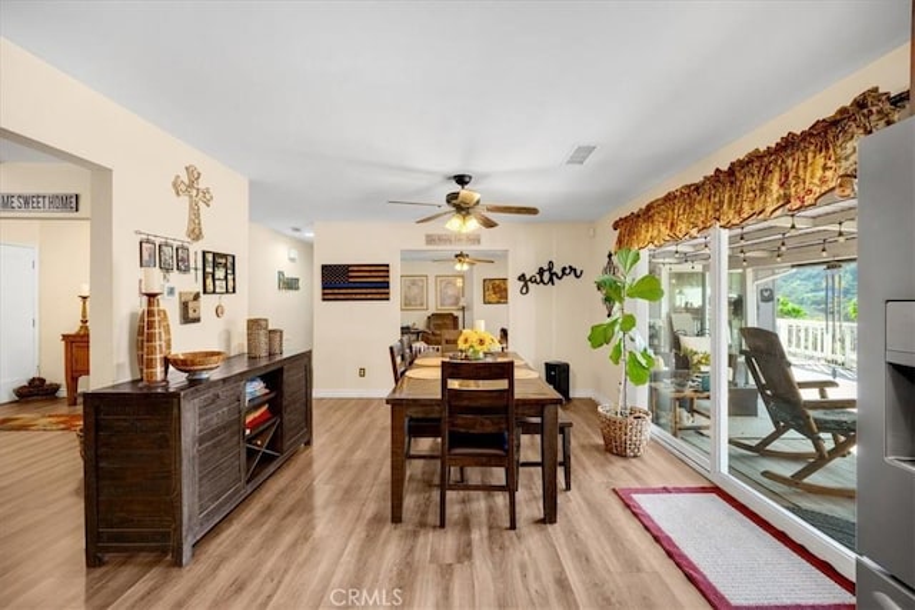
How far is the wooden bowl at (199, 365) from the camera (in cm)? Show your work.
Endpoints: (166, 361), (225, 357)
Actual span ≈ 33.1 cm
Span in pixels = √((225 - 166)² + (361 - 357)²) = 59 px
Focal length ≈ 410 px
Depth = focal length × actual span / span in pixels = 410 × 33.1 / 59 = 230.0 cm
